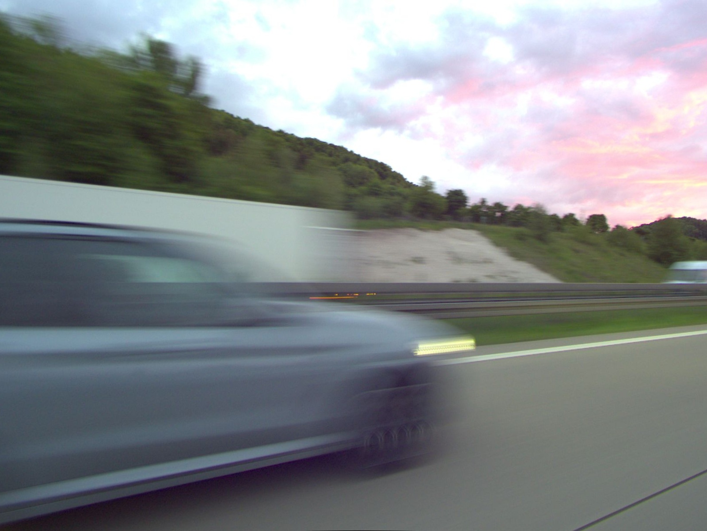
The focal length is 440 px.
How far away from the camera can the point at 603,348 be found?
8.51 metres

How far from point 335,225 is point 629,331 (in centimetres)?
1058

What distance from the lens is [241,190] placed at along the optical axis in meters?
42.4

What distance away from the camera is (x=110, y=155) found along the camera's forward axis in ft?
126

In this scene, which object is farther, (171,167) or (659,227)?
(659,227)

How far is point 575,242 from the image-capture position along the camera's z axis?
73.1m

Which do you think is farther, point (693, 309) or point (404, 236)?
point (404, 236)

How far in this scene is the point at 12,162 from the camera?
3742cm

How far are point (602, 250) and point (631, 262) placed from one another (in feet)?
15.7

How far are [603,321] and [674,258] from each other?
79.9 m

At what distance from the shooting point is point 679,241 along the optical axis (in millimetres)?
74468

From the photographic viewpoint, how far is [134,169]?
3717 cm

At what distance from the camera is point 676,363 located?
721 cm

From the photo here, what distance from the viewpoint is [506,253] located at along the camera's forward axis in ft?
192

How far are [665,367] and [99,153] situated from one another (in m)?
42.4

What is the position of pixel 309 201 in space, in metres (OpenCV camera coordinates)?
(-4.82, -6.71, 47.76)

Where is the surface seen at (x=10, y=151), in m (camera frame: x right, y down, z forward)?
(-26.90, -8.59, 34.88)

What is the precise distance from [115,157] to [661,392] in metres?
43.1

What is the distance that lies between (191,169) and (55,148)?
11.7m

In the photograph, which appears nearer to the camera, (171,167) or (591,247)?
(171,167)

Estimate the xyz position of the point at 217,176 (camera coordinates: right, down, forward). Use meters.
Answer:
(-14.92, -9.38, 48.30)

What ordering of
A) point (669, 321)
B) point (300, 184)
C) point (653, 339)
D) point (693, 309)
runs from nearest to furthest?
point (653, 339) < point (669, 321) < point (693, 309) < point (300, 184)

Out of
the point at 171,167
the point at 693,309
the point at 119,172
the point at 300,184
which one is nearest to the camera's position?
the point at 693,309
